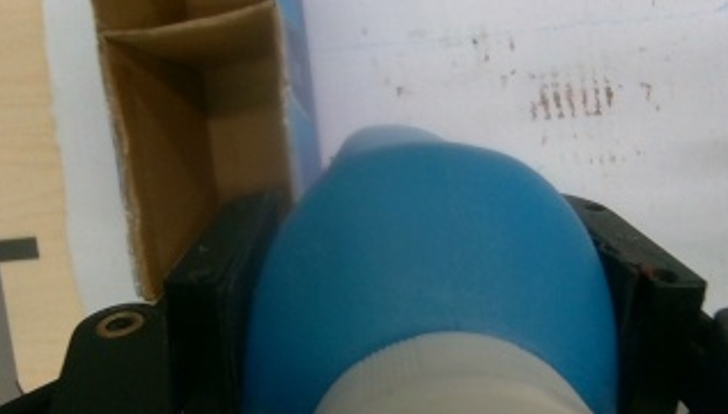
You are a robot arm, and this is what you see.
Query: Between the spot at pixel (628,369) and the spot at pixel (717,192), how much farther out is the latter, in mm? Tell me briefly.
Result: The spot at pixel (717,192) is 365 millimeters farther back.
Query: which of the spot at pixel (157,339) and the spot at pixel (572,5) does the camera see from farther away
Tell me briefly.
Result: The spot at pixel (572,5), by depth.
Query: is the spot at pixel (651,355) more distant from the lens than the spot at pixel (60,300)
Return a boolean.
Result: false
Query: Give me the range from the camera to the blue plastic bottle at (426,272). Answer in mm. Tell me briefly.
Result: Estimated at 65 millimeters.
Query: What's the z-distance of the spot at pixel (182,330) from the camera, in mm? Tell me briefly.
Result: Maybe 73 millimeters.
